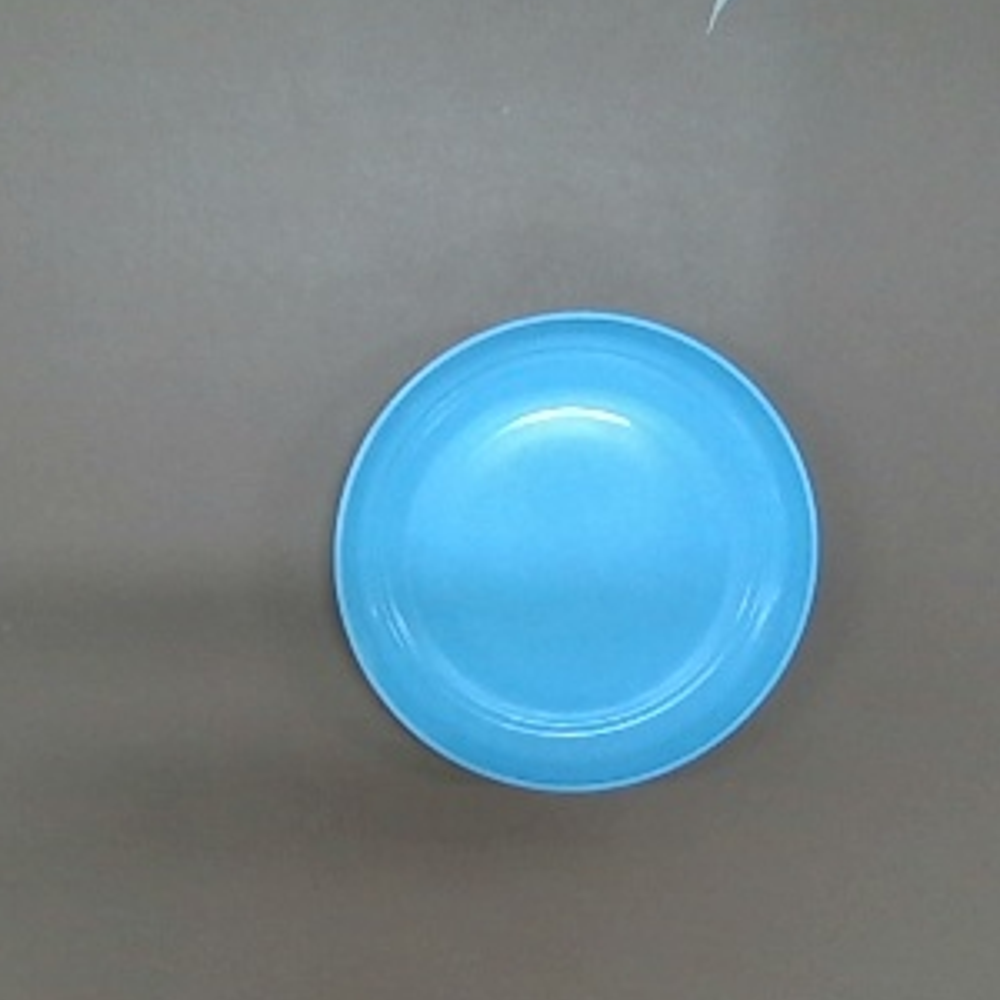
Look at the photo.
Q: how wide the blue plate is?
(1) 10.3 cm
(2) 72.7 cm
(3) 19.7 cm
(4) 37.9 cm
A: 3
Q: Where along the depth axis is the blue plate, counting from the camera?
(1) 121.6 cm
(2) 54.0 cm
(3) 81.1 cm
A: 2
